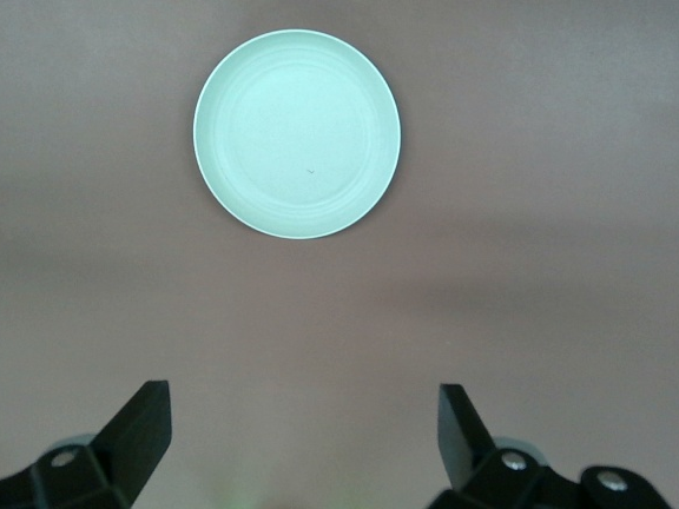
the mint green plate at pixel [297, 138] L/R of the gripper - left
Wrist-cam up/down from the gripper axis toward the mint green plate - up
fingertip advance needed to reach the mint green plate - 371 mm
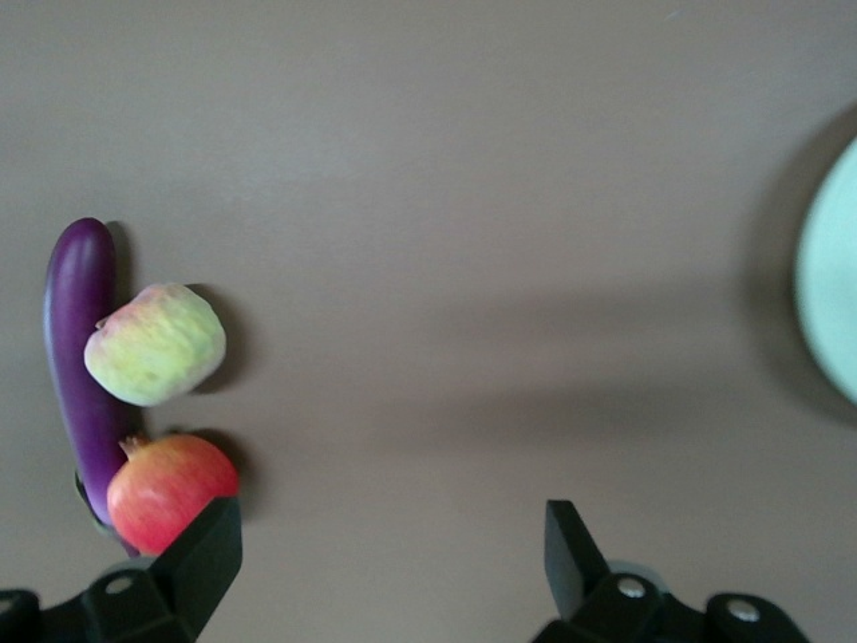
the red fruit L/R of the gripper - left
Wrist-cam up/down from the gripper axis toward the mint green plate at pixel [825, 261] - up
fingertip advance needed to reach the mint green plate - 162 mm
